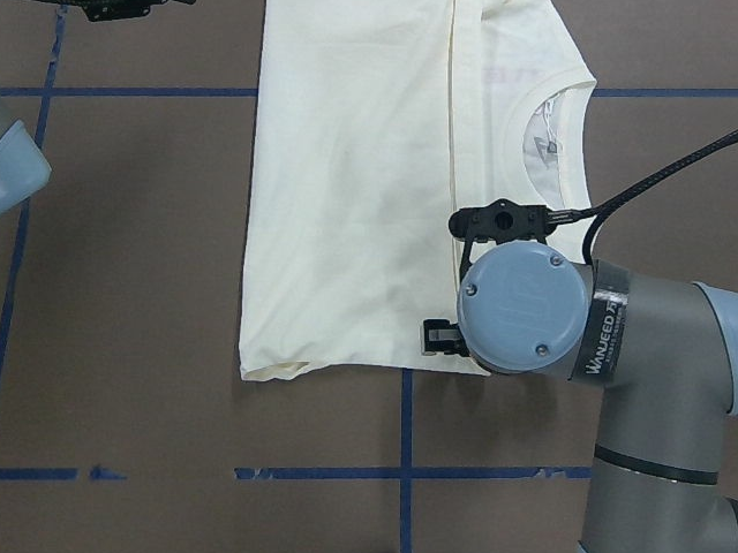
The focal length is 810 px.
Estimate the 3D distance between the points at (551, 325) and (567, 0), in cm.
56.8
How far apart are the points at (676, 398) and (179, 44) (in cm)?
68.4
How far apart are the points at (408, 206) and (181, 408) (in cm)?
29.8
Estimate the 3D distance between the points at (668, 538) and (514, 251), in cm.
18.7
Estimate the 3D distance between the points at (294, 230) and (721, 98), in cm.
49.1
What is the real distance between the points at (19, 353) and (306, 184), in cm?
32.5
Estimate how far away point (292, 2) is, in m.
0.924
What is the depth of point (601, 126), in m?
0.890
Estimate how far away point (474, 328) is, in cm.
47.7
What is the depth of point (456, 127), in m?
0.874
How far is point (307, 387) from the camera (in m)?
0.788
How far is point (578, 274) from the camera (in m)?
0.478
